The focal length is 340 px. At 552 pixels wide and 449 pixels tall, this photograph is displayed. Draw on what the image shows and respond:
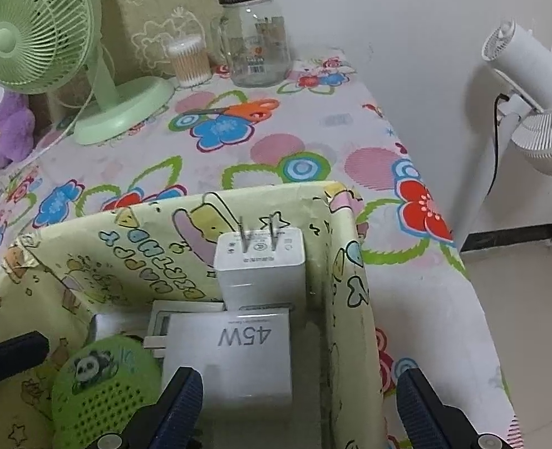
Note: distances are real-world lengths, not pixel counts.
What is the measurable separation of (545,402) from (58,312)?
1130 millimetres

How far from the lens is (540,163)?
452mm

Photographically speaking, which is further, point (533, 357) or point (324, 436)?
point (533, 357)

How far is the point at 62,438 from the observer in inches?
4.92

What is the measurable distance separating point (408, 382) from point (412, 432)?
0.016 metres

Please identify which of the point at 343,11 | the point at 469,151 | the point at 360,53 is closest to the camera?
the point at 343,11

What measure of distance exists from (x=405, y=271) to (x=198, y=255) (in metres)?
0.139

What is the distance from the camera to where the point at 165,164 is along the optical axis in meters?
0.353

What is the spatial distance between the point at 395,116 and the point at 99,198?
56.6cm

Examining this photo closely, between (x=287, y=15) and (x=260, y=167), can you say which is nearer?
(x=260, y=167)

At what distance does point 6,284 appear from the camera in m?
0.150

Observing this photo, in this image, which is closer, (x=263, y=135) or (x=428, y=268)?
(x=428, y=268)

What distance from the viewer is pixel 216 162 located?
0.335 m

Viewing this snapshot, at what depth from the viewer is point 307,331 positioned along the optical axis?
0.162 metres

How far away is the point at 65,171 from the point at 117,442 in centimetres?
44.1

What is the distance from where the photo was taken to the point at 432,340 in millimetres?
185

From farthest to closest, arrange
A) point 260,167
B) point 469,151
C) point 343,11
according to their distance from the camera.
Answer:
point 469,151 → point 343,11 → point 260,167

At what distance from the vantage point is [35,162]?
45.9cm

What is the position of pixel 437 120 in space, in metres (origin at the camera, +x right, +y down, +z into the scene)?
(0.336, -0.237, 0.656)

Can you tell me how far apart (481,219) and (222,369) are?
1.068 m

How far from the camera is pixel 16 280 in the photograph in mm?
158

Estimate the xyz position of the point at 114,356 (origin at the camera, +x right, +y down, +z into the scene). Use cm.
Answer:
(-8.7, 6.6, 15.7)

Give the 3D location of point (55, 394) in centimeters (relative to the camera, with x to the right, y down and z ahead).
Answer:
(-12.3, 8.5, 14.2)
